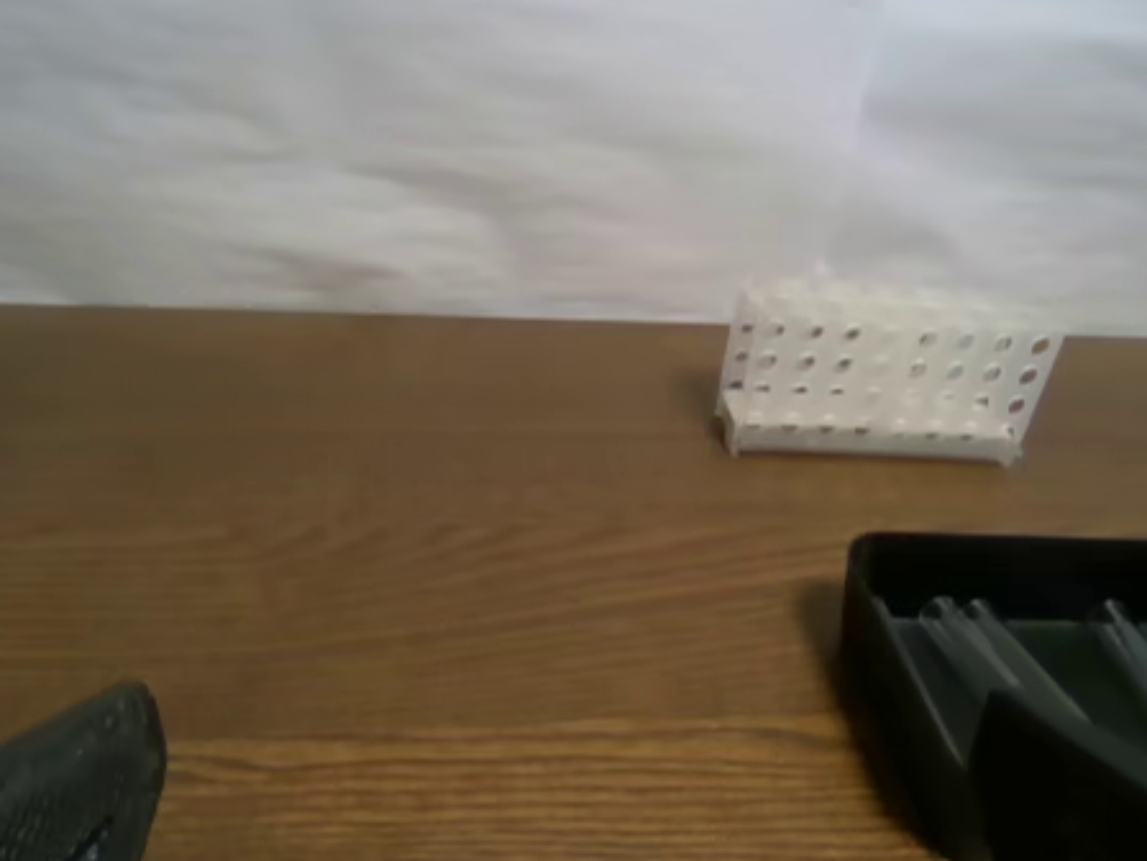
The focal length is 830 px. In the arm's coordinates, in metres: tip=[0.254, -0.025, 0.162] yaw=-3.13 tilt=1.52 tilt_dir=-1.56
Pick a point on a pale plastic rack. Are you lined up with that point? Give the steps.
Pale plastic rack: at (889, 372)
Going straight down, the gripper lands: below the image
Gap right in the image ≈ 0.187 m
Gap up in the image ≈ 0.370 m
Image right, in the arm's axes = (cos(yaw), sin(yaw)) = (cos(-3.13), sin(-3.13)) = (-1.000, -0.012)
Image up, in the arm's axes = (-sin(yaw), cos(yaw)) = (0.012, -1.000)
Move = gap right × image right + gap up × image up = 0.187 × (-1.000, -0.012) + 0.370 × (0.012, -1.000) = (-0.183, -0.372) m
Goal = tip + move = (0.254, -0.025) + (-0.183, -0.372) = (0.071, -0.397) m
Distance to move = √((-0.183)² + (-0.372)²) = 0.415 m
Lined up (within 0.02 m)? 0.415 ≥ 0.02, so no
